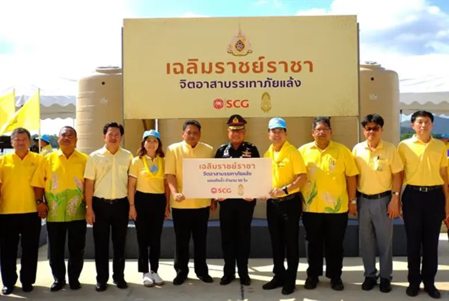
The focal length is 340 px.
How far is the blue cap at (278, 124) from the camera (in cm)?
331.0
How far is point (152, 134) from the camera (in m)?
3.462
